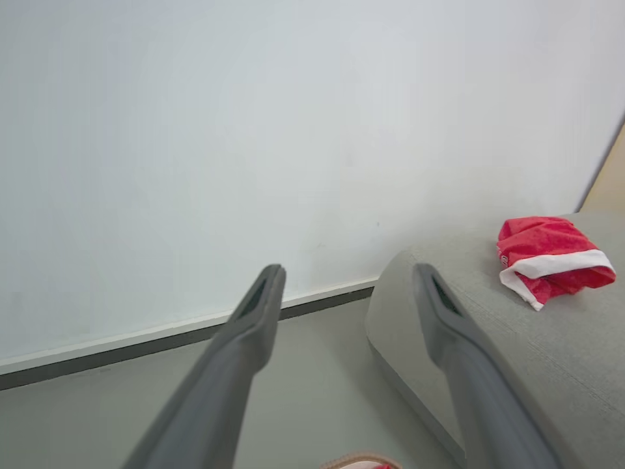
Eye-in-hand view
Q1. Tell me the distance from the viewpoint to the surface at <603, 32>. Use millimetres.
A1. 938

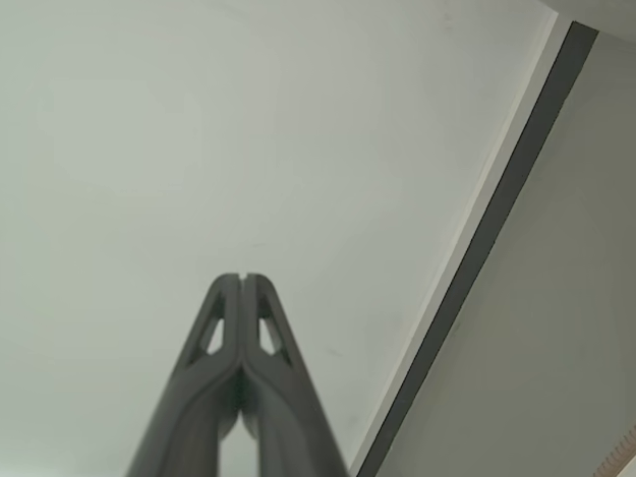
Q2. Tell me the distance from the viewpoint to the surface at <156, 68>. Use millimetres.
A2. 609

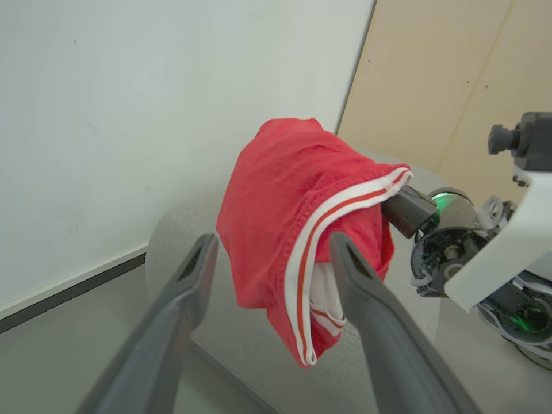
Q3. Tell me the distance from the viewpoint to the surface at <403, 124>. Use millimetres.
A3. 1521

